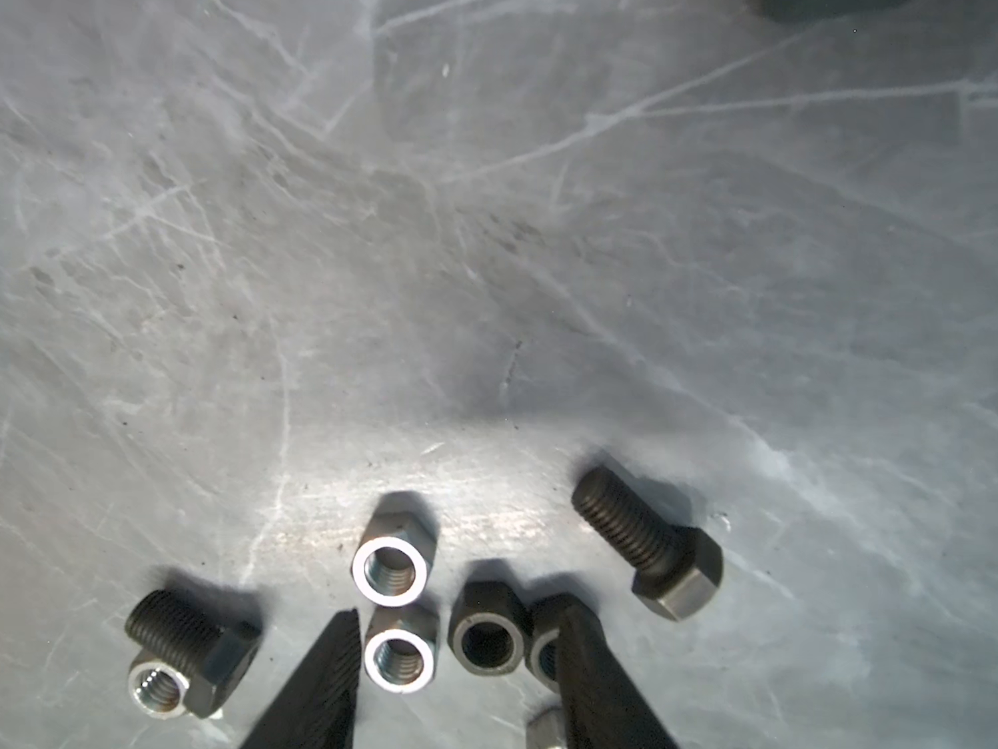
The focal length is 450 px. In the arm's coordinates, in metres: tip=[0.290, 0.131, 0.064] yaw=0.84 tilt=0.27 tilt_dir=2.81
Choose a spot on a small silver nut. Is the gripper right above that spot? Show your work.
Small silver nut: at (400, 652)
Where the gripper would land: (471, 509)
Offset right in the image ≈ -0.023 m
Offset up in the image ≈ -0.048 m
Image right, in the arm's axes = (cos(yaw), sin(yaw)) = (cos(0.84), sin(0.84)) = (0.667, 0.745)
Image up, in the arm's axes = (-sin(yaw), cos(yaw)) = (-0.745, 0.667)
Move = offset right × image right + offset up × image up = -0.023 × (0.667, 0.745) + (-0.048) × (-0.745, 0.667) = (0.020, -0.049) m
Goal = tip + move = (0.290, 0.131) + (0.020, -0.049) = (0.310, 0.082) m
Distance to move = √(0.020² + (-0.049)²) = 0.053 m
Lined up (within 0.02 m)? 0.053 ≥ 0.02, so no
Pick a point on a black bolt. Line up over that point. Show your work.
Black bolt: at (168, 628)
Where the gripper would land: (471, 509)
Offset right in the image ≈ -0.100 m
Offset up in the image ≈ -0.037 m
Image right, in the arm's axes = (cos(yaw), sin(yaw)) = (cos(0.84), sin(0.84)) = (0.667, 0.745)
Image up, in the arm's axes = (-sin(yaw), cos(yaw)) = (-0.745, 0.667)
Move = offset right × image right + offset up × image up = -0.100 × (0.667, 0.745) + (-0.037) × (-0.745, 0.667) = (-0.039, -0.099) m
Goal = tip + move = (0.290, 0.131) + (-0.039, -0.099) = (0.251, 0.032) m
Distance to move = √((-0.039)² + (-0.099)²) = 0.106 m
Already lined up (within 0.02 m)? 0.106 ≥ 0.02, so no
